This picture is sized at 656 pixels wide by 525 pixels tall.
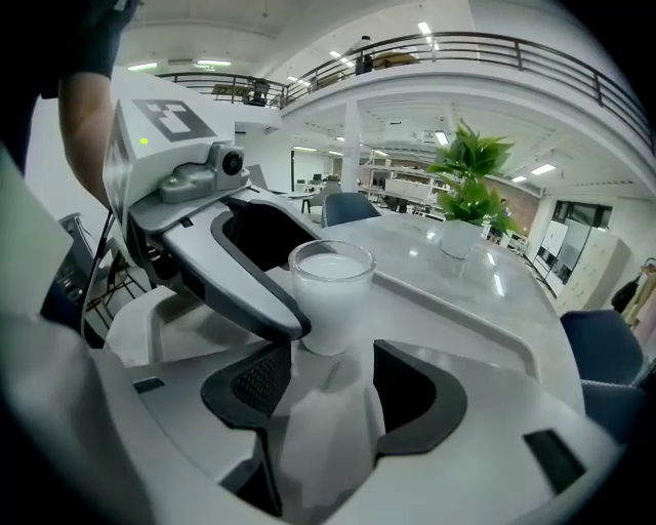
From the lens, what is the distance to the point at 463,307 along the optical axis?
0.189m

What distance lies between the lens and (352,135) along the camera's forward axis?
2.331 m

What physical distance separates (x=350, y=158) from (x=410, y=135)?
3.748 feet

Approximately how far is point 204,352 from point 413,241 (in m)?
0.503

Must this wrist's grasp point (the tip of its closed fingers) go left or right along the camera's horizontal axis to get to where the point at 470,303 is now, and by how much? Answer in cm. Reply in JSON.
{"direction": "right", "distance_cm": 23.9}

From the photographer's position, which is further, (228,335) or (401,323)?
(401,323)

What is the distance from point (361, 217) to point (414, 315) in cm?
62.1

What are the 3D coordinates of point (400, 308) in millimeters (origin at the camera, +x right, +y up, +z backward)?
(82, -51, -165)

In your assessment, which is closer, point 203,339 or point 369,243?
point 203,339

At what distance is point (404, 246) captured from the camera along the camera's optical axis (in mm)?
380

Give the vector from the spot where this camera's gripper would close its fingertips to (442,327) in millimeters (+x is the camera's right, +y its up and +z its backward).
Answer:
(130, -17, -32)

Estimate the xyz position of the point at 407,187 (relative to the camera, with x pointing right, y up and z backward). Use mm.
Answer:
(1264, 1235, -2193)

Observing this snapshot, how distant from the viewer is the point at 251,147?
371.8 cm

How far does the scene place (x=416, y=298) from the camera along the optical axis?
17.3 centimetres

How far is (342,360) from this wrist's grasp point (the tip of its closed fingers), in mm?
32

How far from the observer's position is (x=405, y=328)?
5.54 inches

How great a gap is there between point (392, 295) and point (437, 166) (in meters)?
0.300

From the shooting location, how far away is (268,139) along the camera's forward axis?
3930 mm

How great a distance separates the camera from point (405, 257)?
0.322 metres

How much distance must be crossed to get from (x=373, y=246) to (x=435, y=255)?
6.40 inches

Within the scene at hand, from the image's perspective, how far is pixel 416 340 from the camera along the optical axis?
0.131 meters

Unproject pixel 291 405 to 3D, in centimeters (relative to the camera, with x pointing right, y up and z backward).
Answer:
(-2.5, -9.6, -8.1)

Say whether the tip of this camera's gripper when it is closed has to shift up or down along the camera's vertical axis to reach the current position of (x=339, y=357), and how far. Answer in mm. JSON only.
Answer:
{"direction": "down", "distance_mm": 24}

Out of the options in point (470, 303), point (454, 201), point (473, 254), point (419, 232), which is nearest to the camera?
point (470, 303)

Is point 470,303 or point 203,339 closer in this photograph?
point 203,339

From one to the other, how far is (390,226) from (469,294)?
0.391 metres

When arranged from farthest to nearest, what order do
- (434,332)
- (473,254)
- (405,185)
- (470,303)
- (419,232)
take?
(405,185)
(419,232)
(473,254)
(470,303)
(434,332)
